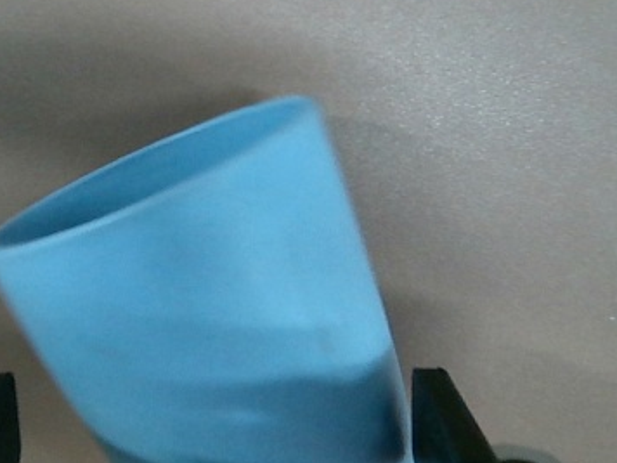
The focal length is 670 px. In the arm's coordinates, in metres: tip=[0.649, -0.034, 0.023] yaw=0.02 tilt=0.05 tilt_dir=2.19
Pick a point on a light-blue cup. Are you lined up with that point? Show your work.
Light-blue cup: pixel (193, 292)
Going straight down, the gripper lands at: (216, 387)
Error right in the image ≈ 0.000 m
Error up in the image ≈ 0.037 m
Image right, in the arm's axes = (cos(yaw), sin(yaw)) = (cos(0.02), sin(0.02)) = (1.000, 0.020)
Image up, in the arm's axes = (-sin(yaw), cos(yaw)) = (-0.020, 1.000)
Move = error right · image right + error up · image up = 0.000 · (1.000, 0.020) + 0.037 · (-0.020, 1.000) = (-0.001, 0.037) m
New position = tip + move = (0.649, -0.034) + (-0.001, 0.037) = (0.648, 0.003) m
Length of the move = √((-0.001)² + 0.037²) = 0.037 m
Lined up (within 0.02 m)? 0.037 ≥ 0.02, so no
